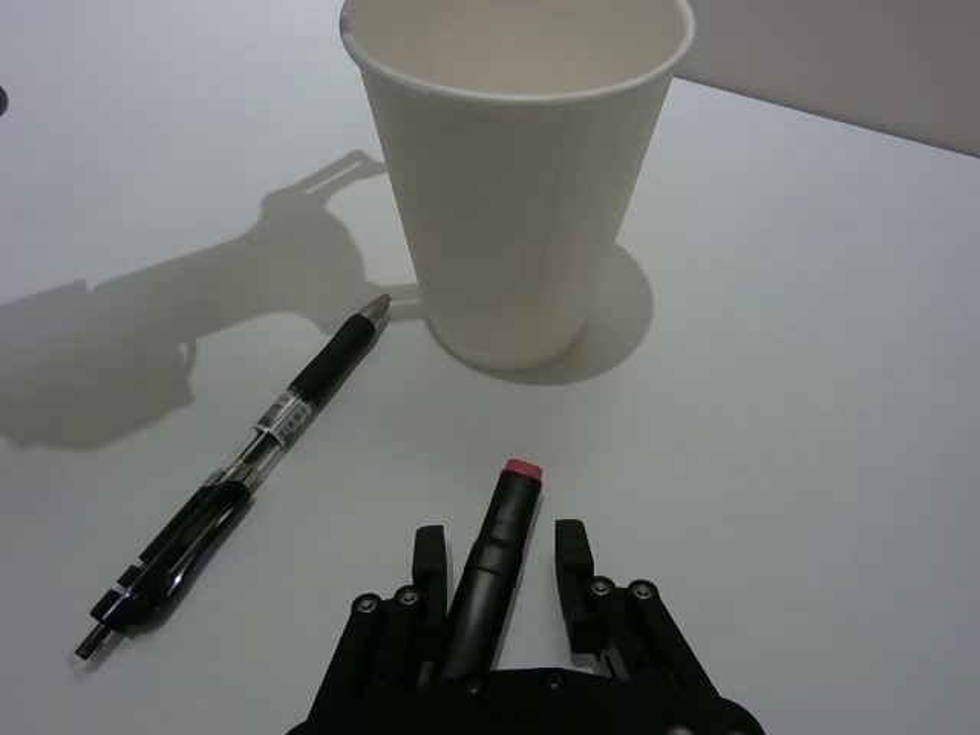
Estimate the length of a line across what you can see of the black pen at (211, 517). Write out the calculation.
Actual span: about 14.4 cm
Edge pixels: (89, 659), (386, 317)
Apparent span = sqrt((386 - 89)^2 + (659 - 317)^2) = 453 px
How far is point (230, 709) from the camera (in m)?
0.16
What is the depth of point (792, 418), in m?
0.22
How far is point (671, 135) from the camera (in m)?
0.32
